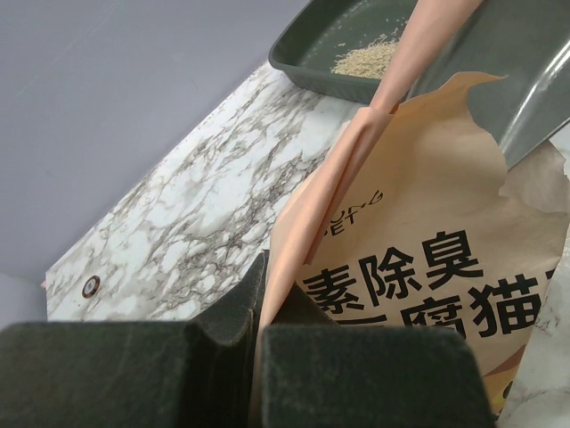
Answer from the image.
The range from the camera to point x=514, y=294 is 6 in.
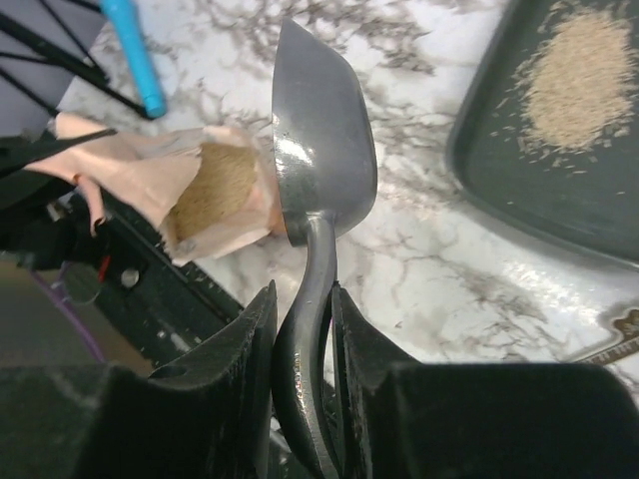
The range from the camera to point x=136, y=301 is 23 in.
